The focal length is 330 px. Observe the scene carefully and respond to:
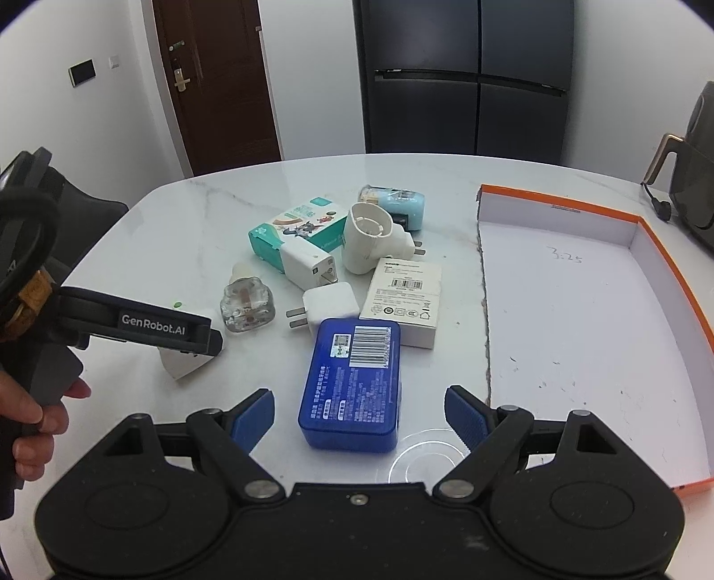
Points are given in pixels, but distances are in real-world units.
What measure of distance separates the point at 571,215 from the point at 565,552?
40.3cm

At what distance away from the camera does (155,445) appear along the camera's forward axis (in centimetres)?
6.7

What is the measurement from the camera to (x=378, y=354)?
0.216 meters

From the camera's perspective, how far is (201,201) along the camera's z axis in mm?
490

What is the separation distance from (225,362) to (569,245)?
1.266ft

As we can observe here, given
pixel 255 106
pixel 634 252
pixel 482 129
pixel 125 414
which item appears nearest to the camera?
pixel 125 414

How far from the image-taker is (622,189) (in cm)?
46.5

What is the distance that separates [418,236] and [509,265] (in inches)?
4.20

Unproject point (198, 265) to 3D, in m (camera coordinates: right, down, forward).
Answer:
(-0.191, -0.056, 0.361)

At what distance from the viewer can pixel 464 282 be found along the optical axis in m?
0.306

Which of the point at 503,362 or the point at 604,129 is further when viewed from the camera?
the point at 604,129

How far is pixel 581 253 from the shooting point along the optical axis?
0.322m

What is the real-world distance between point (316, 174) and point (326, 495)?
0.529m

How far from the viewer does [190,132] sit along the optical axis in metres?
1.958

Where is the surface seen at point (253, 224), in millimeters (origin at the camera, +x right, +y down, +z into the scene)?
(-140, -117, 414)

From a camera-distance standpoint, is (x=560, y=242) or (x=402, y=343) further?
(x=560, y=242)

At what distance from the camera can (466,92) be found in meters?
1.028

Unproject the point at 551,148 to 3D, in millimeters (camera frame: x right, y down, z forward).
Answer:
(828, -712, 1140)

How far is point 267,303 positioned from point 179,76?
243.6 cm

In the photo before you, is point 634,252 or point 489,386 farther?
point 634,252

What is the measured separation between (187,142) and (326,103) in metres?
1.560

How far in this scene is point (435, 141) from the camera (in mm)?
1197

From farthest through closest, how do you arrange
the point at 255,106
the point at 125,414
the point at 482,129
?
the point at 255,106 → the point at 482,129 → the point at 125,414
